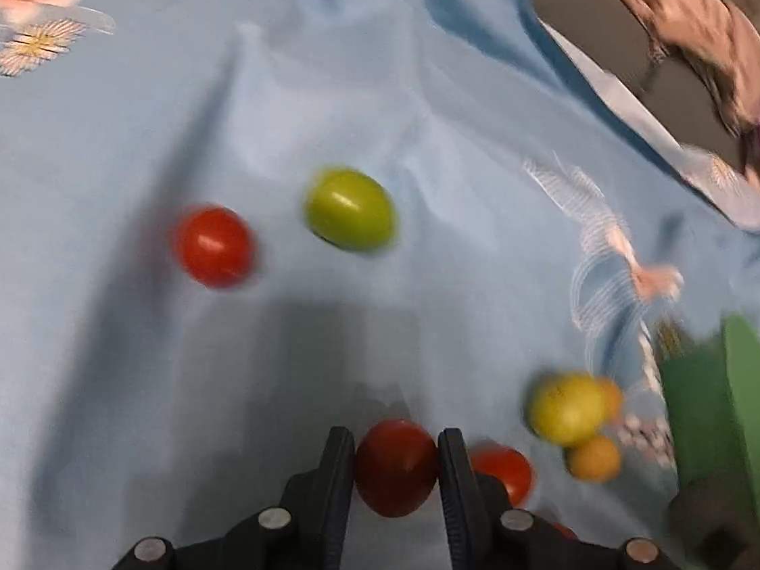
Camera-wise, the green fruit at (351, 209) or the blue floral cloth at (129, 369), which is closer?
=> That's the blue floral cloth.
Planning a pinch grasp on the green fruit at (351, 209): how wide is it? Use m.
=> About 0.043 meters, judging by the image.
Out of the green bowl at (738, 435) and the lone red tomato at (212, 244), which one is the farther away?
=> The green bowl is farther.
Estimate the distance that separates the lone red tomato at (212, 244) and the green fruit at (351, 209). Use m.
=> I'd say 0.061 meters.
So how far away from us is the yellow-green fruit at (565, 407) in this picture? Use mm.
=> Approximately 178 millimeters.
